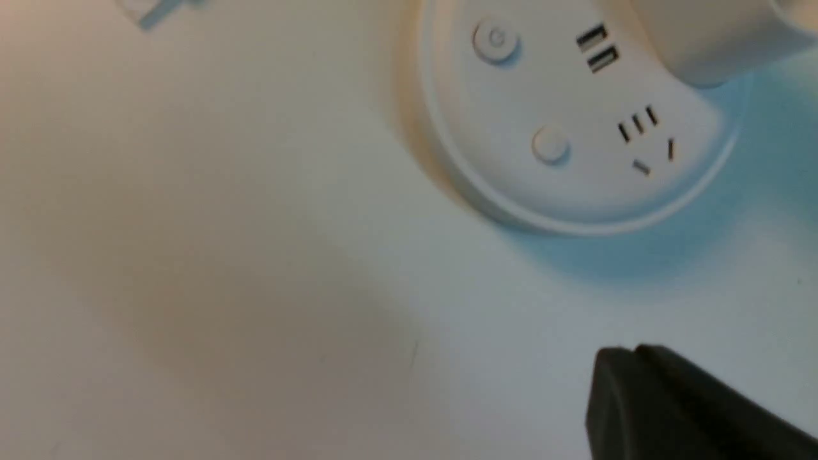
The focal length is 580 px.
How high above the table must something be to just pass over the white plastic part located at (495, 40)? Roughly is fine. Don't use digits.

thirty-one millimetres

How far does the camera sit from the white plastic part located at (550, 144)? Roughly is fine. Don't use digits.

two hundred twelve millimetres

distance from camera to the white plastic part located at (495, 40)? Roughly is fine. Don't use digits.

two hundred ten millimetres

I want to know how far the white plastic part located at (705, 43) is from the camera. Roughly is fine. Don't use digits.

one hundred ninety-five millimetres

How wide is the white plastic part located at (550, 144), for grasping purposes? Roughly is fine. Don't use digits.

fourteen millimetres

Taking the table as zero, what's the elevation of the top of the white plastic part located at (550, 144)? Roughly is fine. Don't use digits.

thirty-one millimetres

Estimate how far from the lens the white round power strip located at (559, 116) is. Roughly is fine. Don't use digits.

two hundred fourteen millimetres

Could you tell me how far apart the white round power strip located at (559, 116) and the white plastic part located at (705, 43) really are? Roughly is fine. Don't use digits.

fifty-two millimetres

